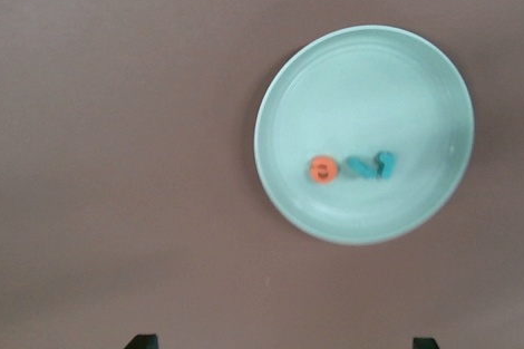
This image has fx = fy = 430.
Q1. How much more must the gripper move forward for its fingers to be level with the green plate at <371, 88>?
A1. approx. 9 in

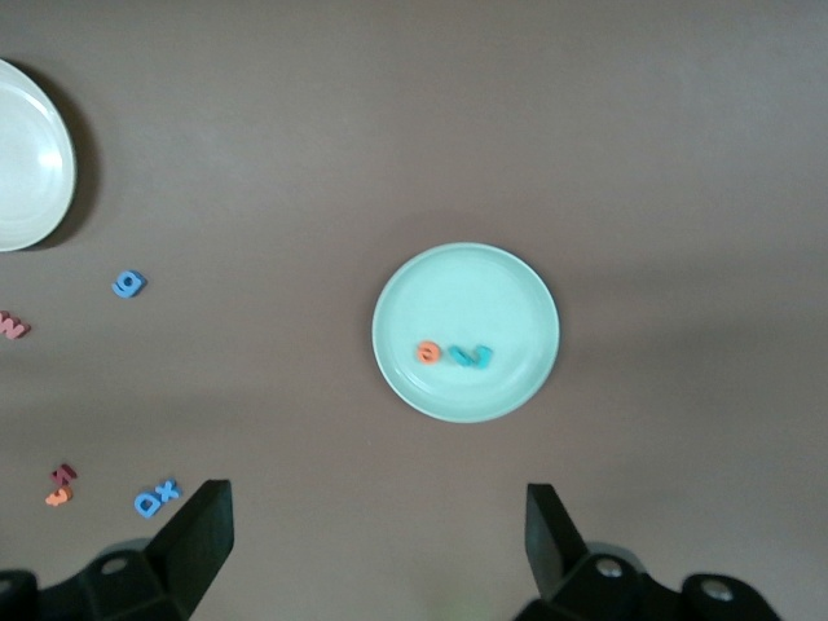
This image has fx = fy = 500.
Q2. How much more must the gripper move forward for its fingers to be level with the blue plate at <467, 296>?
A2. approx. 15 in

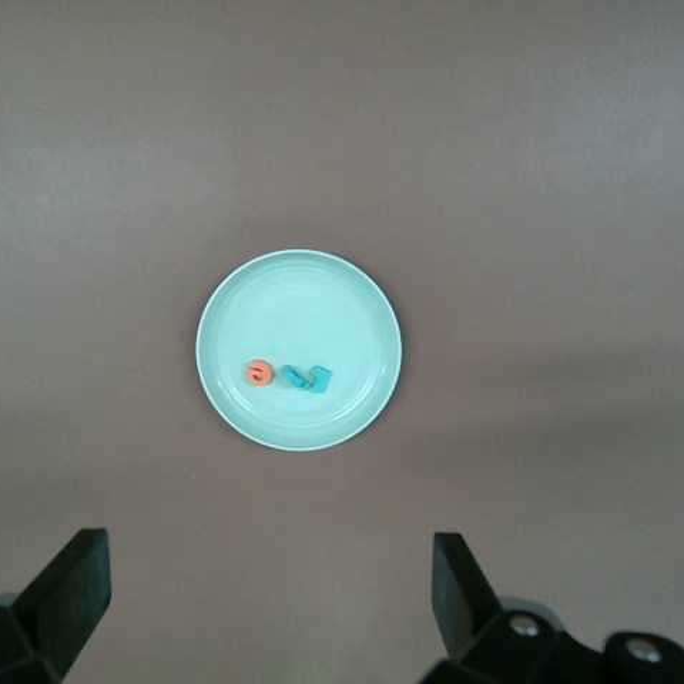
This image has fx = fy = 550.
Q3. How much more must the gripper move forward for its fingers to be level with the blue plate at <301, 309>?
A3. approx. 15 in

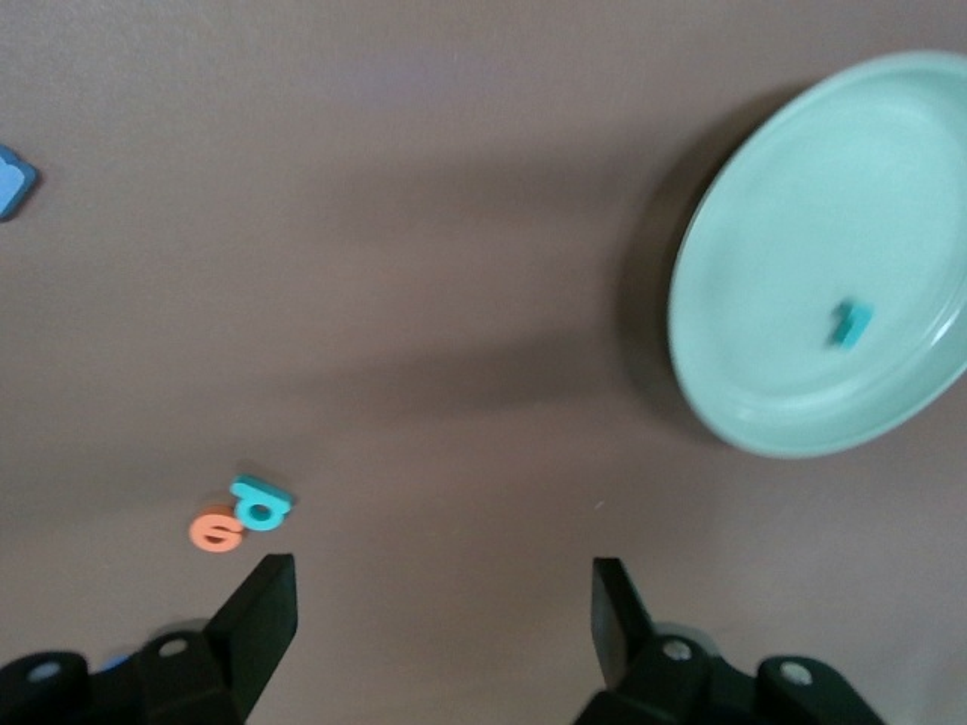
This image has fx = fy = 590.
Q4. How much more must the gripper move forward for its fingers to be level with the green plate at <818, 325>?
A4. approx. 6 in

